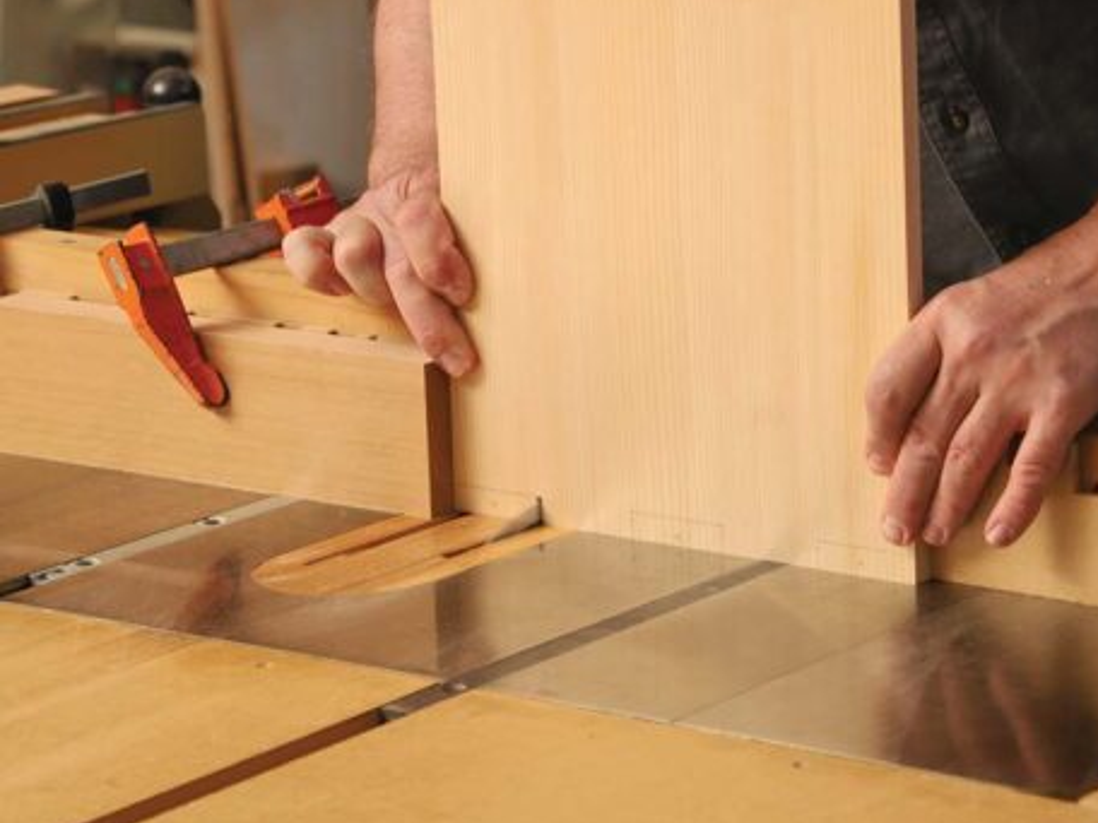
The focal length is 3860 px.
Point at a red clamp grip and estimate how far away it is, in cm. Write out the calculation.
Position in the image: (160, 311)
Endpoints: (119, 239), (215, 405)
Size in the image = √((215 − 119)² + (405 − 239)²) = 192 px
Real size ≈ 9.0 cm
Depth = focal length × real size ÷ size in the image = 3860 × 9.0 ÷ 192 = 180.9 cm
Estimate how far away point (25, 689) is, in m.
1.580
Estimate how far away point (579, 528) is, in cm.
175.6
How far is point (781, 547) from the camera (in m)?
1.694
